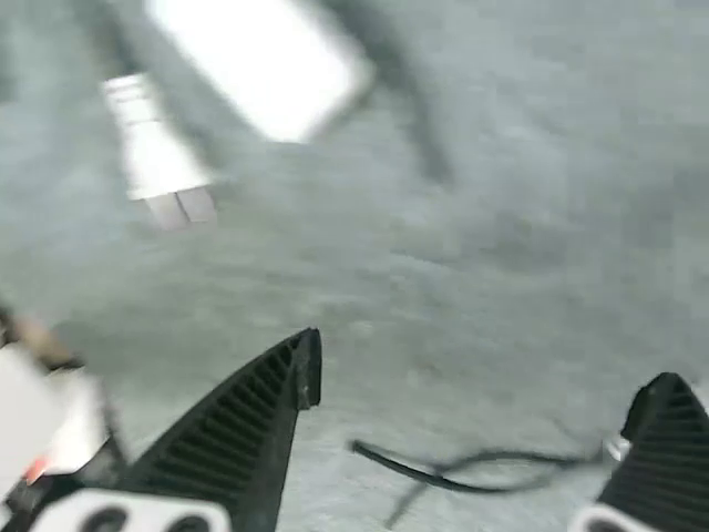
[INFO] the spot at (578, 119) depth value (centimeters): 15.7
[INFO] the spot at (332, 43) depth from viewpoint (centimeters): 14.5
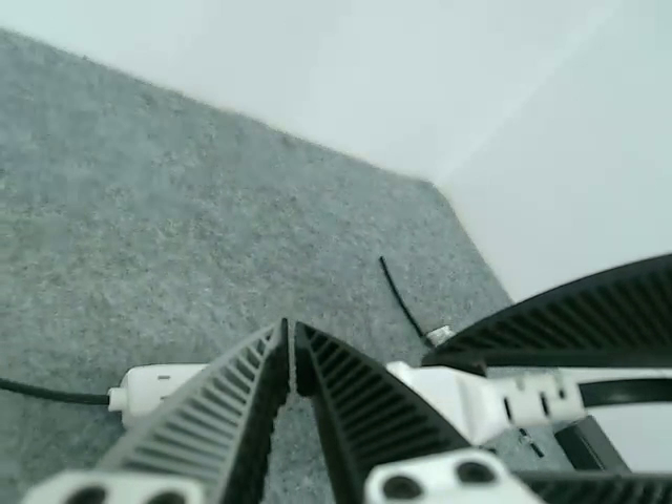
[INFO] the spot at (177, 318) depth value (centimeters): 25.7
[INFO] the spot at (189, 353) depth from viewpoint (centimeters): 25.4
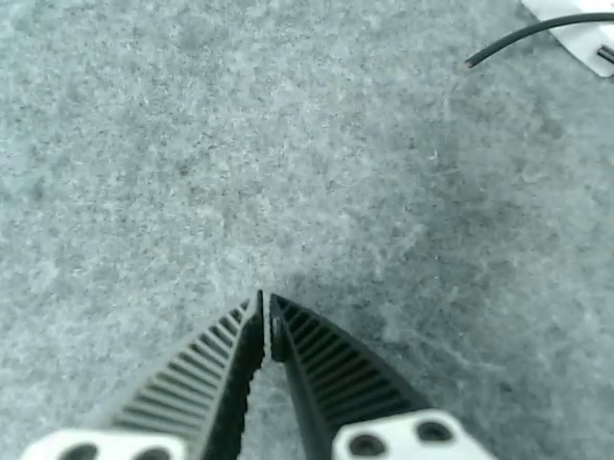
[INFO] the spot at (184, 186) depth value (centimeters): 15.3
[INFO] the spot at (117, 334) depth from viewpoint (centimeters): 14.4
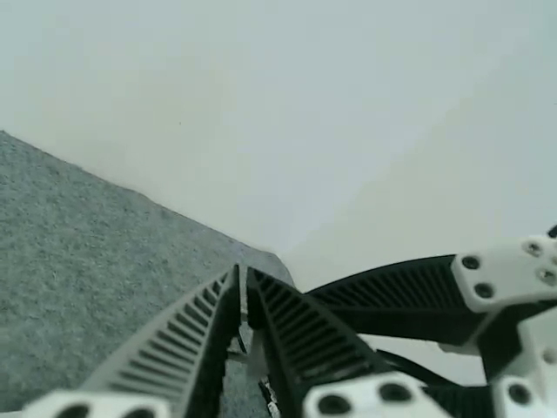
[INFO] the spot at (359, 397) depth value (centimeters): 6.9
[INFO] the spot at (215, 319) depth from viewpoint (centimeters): 9.9
